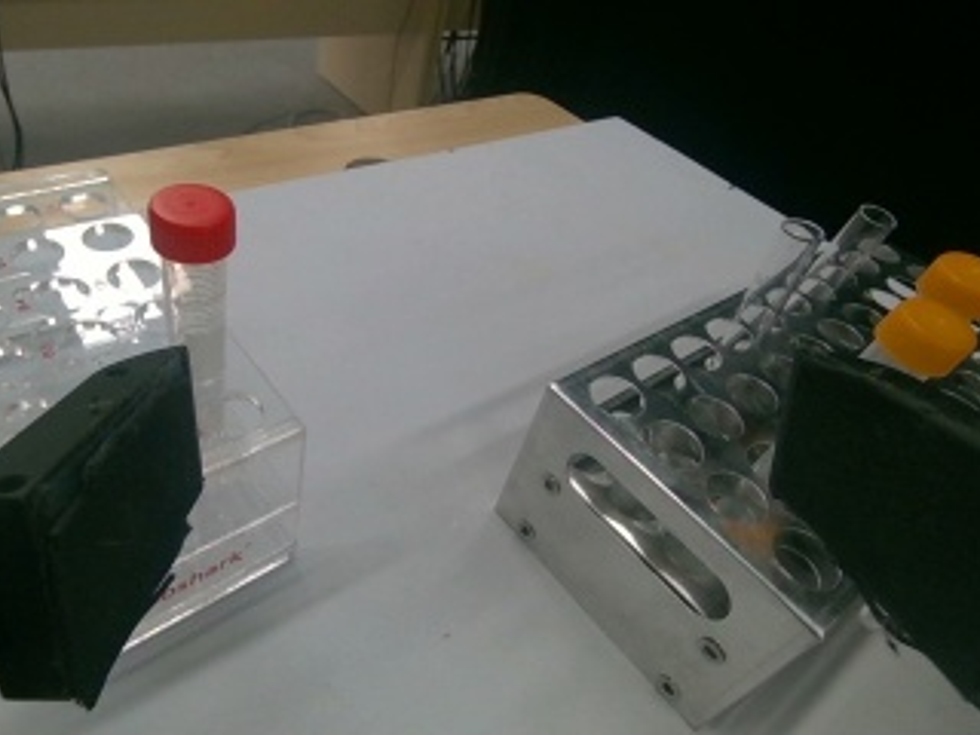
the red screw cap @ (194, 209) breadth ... 2.0 centimeters
